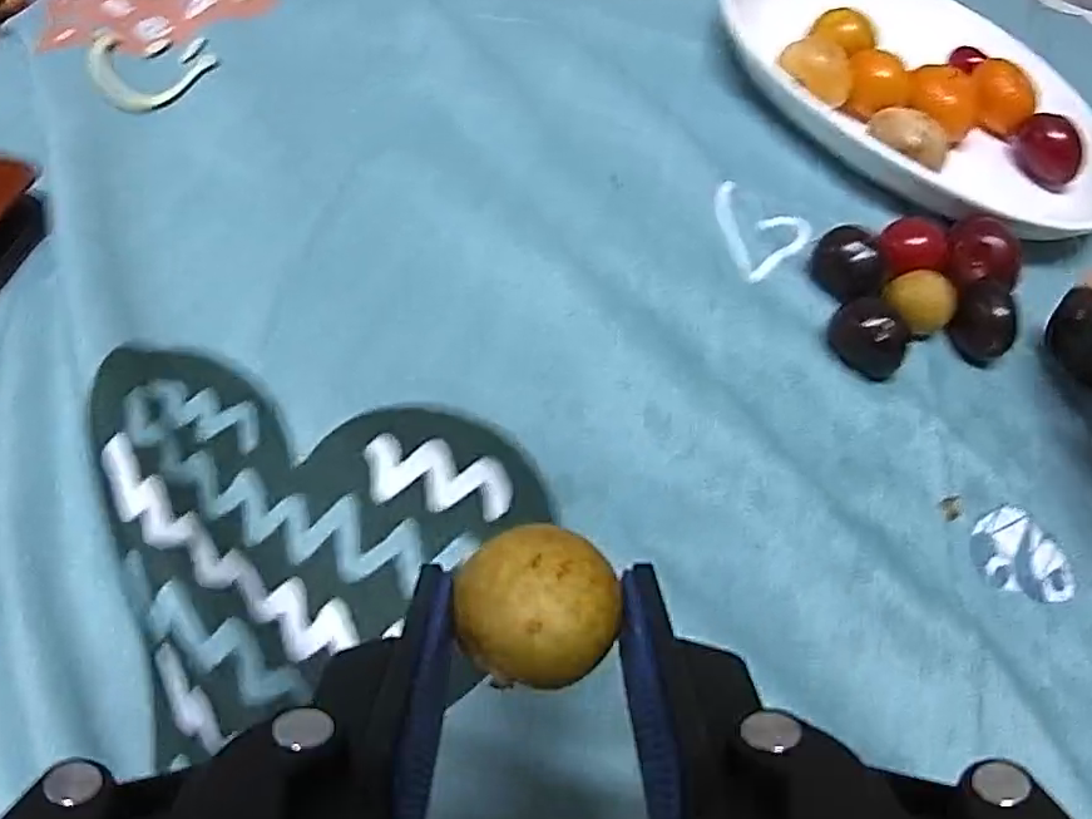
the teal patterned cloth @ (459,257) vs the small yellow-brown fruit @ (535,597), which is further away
The teal patterned cloth.

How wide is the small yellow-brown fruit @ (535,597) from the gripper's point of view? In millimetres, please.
Around 24 mm.

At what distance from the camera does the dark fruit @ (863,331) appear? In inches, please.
Around 9.9 in.

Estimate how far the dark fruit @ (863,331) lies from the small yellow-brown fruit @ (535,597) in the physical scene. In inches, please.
Around 7.6 in.

